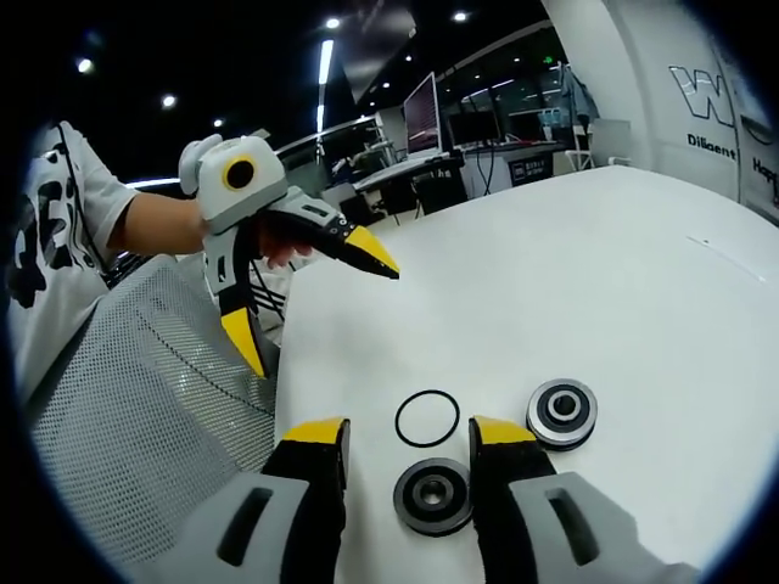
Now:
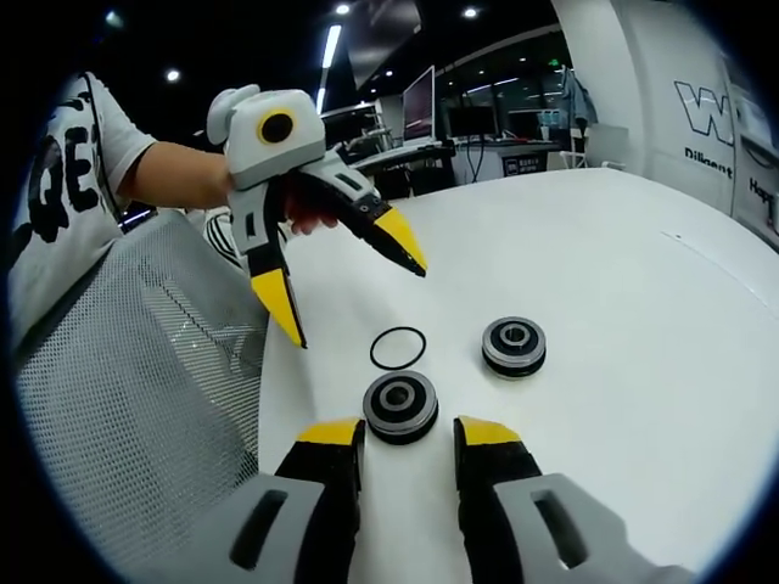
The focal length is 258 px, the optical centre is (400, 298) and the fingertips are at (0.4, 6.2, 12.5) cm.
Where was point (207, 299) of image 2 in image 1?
[204, 346]
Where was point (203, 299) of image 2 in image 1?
[200, 347]
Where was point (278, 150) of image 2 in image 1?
[243, 194]
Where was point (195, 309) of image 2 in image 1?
[192, 359]
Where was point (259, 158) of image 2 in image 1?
[228, 204]
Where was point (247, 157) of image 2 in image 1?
[217, 204]
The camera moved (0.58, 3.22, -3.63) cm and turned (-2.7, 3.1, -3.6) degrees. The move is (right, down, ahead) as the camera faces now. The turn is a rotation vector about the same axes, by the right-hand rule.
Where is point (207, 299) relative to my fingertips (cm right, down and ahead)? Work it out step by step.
Match in image 1: (204, 346)
Lens distortion: too large to triangulate
Estimated depth ~ 22.2 cm
Right of the camera ~ -20.8 cm
Down from the camera ~ 0.1 cm
From the fingertips = (right, down, depth) - fingertips = (-20.8, 0.1, 22.2) - (0.4, 6.2, 12.5) = (-21.2, -6.1, 9.7) cm
Between the fingers? no
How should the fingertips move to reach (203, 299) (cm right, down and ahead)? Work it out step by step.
Match in image 1: (200, 347)
Lens distortion: too large to triangulate
Estimated depth ~ 21.8 cm
Right of the camera ~ -21.0 cm
Down from the camera ~ 0.1 cm
From the fingertips = (right, down, depth) - fingertips = (-21.0, 0.1, 21.8) - (0.4, 6.2, 12.5) = (-21.4, -6.1, 9.3) cm
Between the fingers? no
